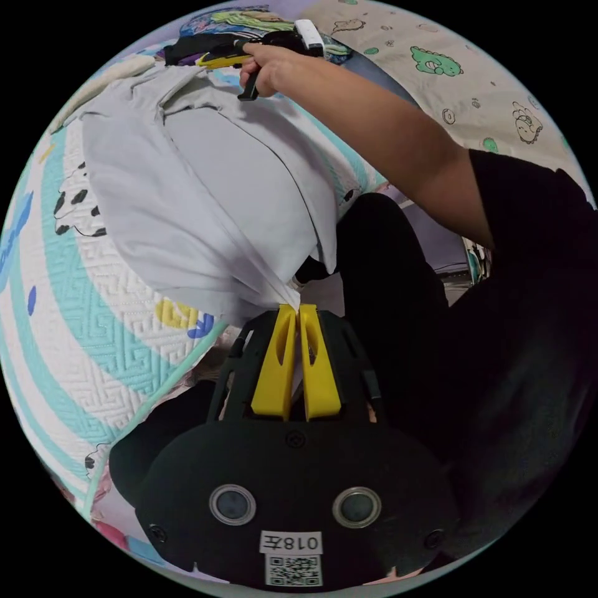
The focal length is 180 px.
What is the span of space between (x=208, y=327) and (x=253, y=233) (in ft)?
0.483

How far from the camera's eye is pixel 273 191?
0.241 metres

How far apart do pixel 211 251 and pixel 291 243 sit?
0.142m

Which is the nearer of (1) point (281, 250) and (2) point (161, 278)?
(2) point (161, 278)

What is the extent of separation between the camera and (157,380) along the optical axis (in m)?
0.176

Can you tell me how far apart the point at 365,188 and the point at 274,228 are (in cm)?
36.0

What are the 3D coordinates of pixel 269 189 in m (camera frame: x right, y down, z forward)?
(-0.050, -0.180, 0.237)

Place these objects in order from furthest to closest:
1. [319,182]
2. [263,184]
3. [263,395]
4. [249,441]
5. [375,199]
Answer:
[375,199]
[319,182]
[263,184]
[263,395]
[249,441]

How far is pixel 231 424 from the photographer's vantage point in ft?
0.163

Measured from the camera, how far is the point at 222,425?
4.9 centimetres

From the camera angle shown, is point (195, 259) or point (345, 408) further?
point (195, 259)

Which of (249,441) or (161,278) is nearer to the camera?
(249,441)

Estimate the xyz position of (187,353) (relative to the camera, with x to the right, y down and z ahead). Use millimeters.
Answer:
(-160, 68, 209)

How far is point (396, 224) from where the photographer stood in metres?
0.356

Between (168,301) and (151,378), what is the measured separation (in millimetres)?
109

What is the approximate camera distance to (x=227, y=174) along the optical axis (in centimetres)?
19.8

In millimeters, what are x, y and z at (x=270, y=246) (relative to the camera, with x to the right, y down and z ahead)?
(-47, -90, 260)

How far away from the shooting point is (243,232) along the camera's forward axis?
8.71 inches

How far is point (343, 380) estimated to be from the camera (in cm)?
7.2

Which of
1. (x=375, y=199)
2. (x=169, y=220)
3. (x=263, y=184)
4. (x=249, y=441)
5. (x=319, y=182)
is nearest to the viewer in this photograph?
(x=249, y=441)

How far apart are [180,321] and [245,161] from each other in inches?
9.98

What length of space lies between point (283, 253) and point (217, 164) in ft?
0.581

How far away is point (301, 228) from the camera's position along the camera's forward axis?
11.67 inches
